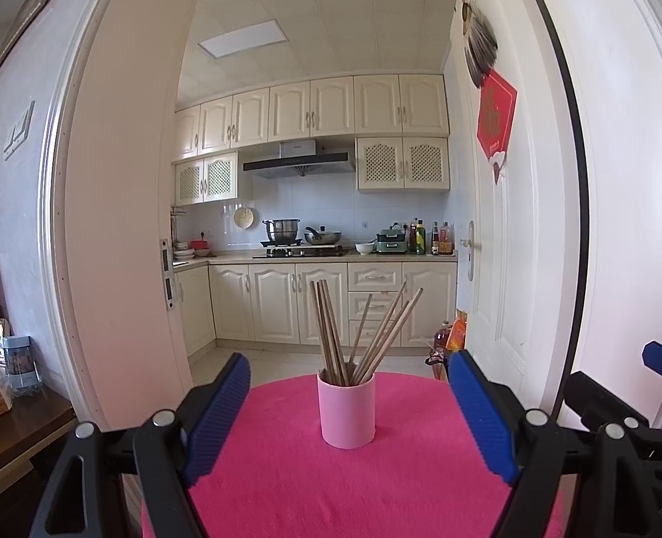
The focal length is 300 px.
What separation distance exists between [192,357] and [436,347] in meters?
2.008

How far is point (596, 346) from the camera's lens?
41.6 cm

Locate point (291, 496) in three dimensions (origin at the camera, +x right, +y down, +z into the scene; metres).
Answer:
(-0.057, 0.300, 0.319)

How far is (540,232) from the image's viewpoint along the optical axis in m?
0.598

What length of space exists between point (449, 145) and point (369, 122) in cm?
69.4

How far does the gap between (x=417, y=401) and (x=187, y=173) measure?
3127 millimetres

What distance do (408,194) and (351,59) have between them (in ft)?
4.351

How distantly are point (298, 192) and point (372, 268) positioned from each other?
1077 millimetres

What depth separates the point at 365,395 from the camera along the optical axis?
1.288 ft

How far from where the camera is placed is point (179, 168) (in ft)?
9.281

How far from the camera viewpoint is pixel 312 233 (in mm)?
2679

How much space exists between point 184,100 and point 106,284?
9.757 feet

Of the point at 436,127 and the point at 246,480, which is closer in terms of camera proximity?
the point at 246,480

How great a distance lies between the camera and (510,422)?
0.072 metres

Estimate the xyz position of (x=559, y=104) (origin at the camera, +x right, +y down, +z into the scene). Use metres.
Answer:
(0.469, -0.348, 0.432)

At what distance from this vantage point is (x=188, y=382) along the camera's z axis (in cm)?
59.6

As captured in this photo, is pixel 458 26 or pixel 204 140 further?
pixel 204 140

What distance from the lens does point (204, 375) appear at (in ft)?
6.916

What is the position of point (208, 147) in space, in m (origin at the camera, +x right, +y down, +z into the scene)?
(-1.213, -1.194, 2.661)

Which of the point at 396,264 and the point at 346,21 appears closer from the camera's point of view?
the point at 346,21

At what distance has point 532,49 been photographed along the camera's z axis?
0.445 metres

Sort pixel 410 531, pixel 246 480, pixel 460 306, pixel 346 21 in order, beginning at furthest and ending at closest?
pixel 460 306 → pixel 346 21 → pixel 246 480 → pixel 410 531

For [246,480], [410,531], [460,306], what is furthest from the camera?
[460,306]
